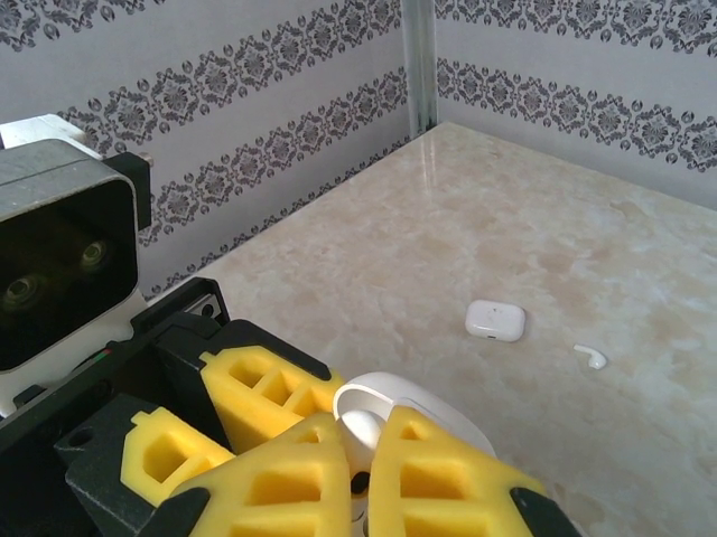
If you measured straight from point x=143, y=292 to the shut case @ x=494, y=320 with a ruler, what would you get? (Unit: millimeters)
507 millimeters
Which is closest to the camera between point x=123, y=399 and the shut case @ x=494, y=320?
point x=123, y=399
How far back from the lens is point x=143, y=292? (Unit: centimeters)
66.0 centimeters
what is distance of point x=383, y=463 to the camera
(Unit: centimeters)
7.0 centimeters
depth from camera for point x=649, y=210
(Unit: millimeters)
564 millimeters
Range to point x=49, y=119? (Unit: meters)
0.131 meters
